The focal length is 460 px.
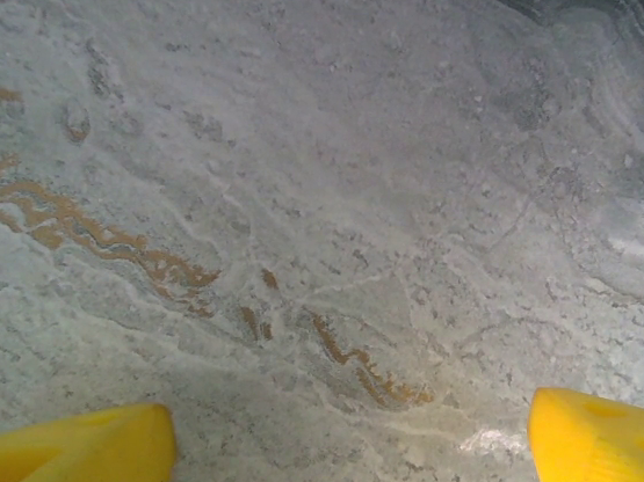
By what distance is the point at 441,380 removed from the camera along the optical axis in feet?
0.333

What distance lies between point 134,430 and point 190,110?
61 millimetres

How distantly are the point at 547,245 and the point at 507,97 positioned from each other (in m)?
0.035

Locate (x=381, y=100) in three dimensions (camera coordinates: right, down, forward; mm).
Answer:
(13, -30, 96)

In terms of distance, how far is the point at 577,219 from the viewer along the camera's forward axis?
104 mm

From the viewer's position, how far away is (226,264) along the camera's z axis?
93 mm

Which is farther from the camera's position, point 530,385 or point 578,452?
point 530,385

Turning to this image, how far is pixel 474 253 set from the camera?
0.101 metres

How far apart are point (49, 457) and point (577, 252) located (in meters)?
0.112

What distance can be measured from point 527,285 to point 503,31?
2.25 inches

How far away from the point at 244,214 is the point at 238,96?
0.077ft

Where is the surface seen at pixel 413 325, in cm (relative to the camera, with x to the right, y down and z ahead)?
(2.0, 1.9, 10.0)

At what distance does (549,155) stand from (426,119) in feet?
0.101

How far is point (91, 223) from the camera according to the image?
8.9 centimetres

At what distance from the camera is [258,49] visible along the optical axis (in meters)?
0.092

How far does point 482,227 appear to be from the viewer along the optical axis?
0.101 metres

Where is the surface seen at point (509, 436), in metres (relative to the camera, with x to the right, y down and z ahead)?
(0.044, 0.046, 0.105)

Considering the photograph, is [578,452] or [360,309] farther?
[360,309]

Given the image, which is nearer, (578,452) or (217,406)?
(578,452)

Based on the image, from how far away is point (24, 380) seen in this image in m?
0.089

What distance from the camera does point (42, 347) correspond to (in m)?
0.089
